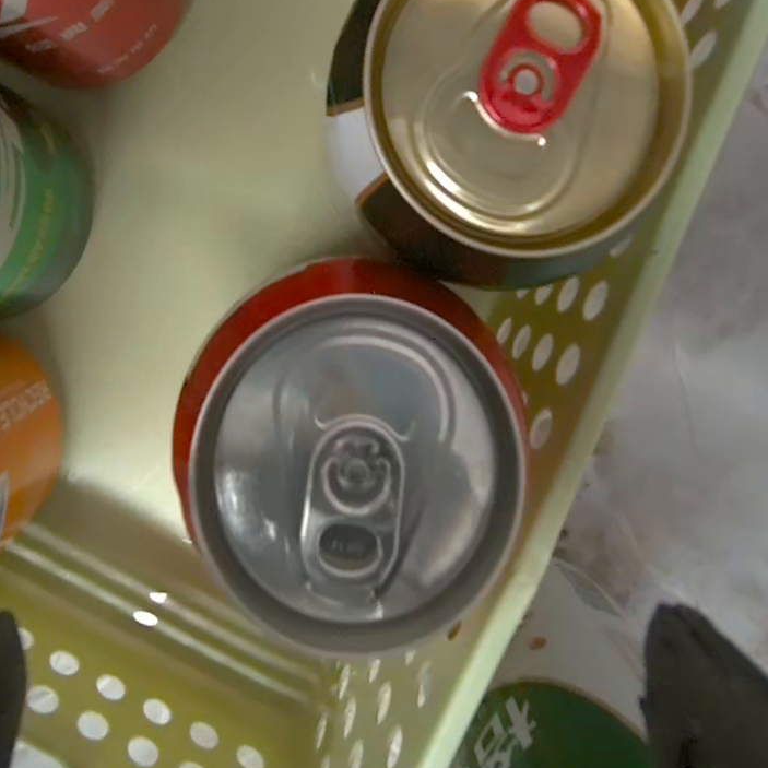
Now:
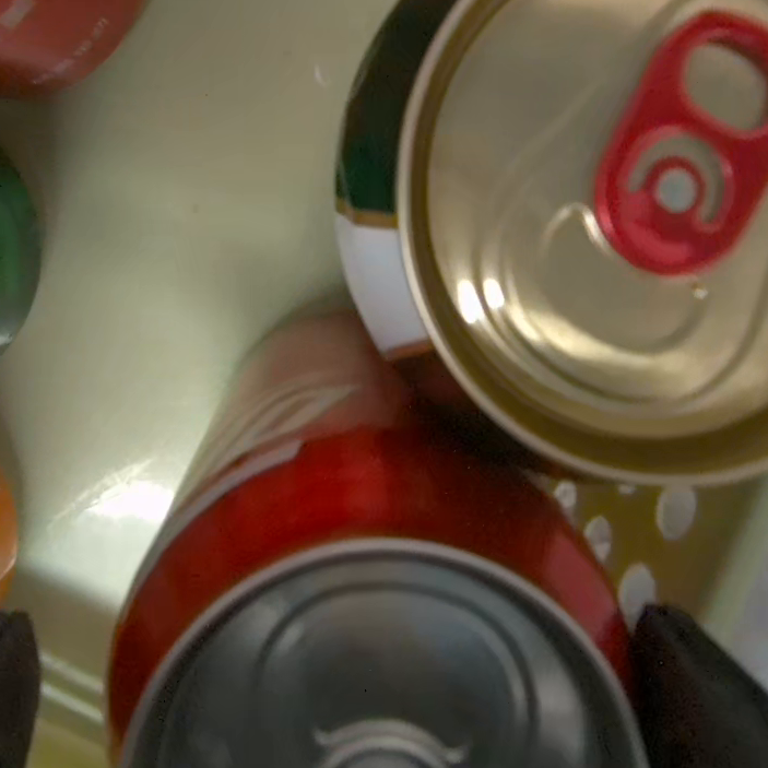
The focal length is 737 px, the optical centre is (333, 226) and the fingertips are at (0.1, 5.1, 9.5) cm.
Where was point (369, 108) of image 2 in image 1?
[345, 51]
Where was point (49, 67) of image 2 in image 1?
[111, 60]
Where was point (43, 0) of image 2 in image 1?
[118, 1]
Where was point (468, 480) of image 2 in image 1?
[411, 279]
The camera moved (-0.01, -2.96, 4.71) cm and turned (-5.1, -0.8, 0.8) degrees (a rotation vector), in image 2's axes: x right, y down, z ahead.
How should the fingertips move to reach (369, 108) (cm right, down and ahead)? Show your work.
Same point in image 1: (345, 51)
Lens distortion: small, but non-square pixels can throw off triangulation
Estimated depth ≈ 8.0 cm
Right of the camera = (x - centre x) × depth / focal length = (369 - 333) × 8.0 / 737 = 0.4 cm
Down from the camera = (y - centre y) × depth / focal length = (108 - 226) × 8.0 / 737 = -1.3 cm
Offset = (right, down, depth) - fingertips = (0.4, -1.3, 8.0) - (0.1, 5.1, 9.5) = (0.3, -6.4, -1.5) cm
Between the fingers? no
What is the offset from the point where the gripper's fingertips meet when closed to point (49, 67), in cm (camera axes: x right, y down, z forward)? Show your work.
Same point in image 1: (111, 60)
Lens distortion: small
Without the rotation = (111, 60) rotated by (5.1, 0.8, -0.8) degrees = (114, -7)
Parallax in y = -7 - 67 = -74 px
Pixels from centre = -7 - 226 = -233 px
Depth = (focal length × move down - pixels from centre × move ahead) / parallax = (737 × (-2.96) - (-233) × 4.71) / (-74) = (-2181.52 - (-1097.43)) / (-74) = -1084.09 / (-74) = 14.6 cm
Right of the camera ≈ -5.6 cm
Down from the camera ≈ -3.0 cm
Offset = (right, down, depth) - fingertips = (-5.6, -3.0, 14.6) - (0.1, 5.1, 9.5) = (-5.7, -8.1, 5.1) cm
Between the fingers? no
